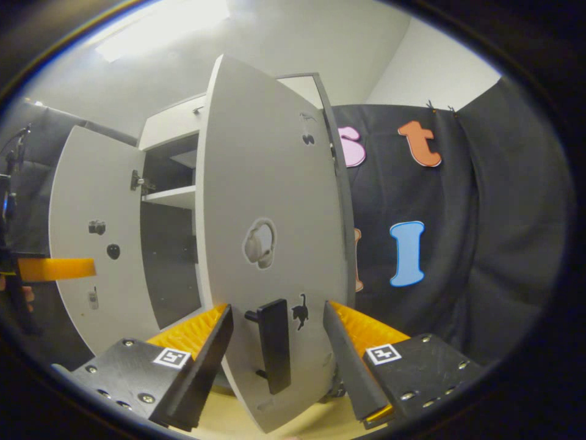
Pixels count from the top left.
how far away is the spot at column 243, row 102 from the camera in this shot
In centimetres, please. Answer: 18.5 cm
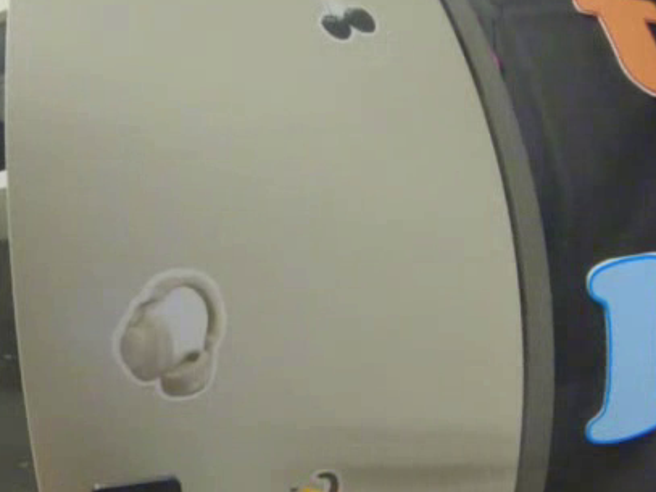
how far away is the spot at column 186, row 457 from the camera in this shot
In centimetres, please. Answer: 16.1 cm
